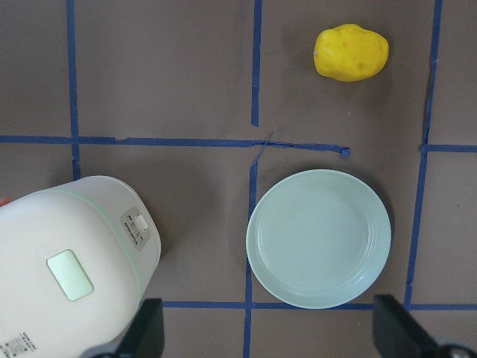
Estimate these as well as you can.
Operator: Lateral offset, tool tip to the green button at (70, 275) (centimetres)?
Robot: left: 16.4 centimeters
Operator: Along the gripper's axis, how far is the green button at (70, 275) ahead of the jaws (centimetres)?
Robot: 14.5 centimeters
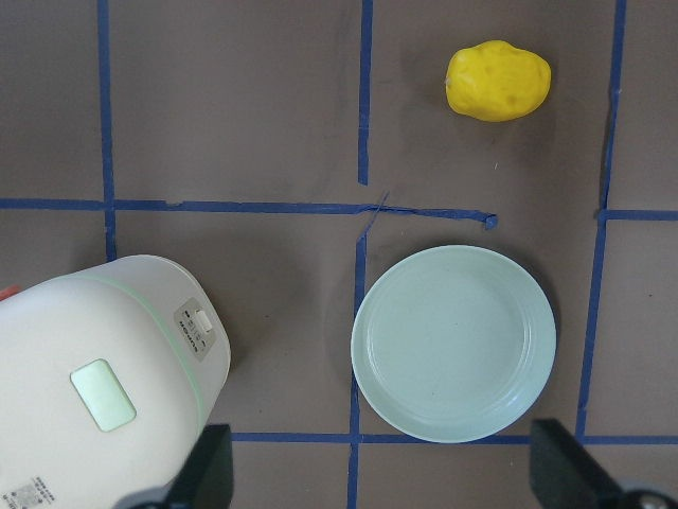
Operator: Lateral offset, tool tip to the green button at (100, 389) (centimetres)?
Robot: left: 16.5 centimeters
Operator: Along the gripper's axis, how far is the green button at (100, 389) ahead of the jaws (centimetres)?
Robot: 14.7 centimeters
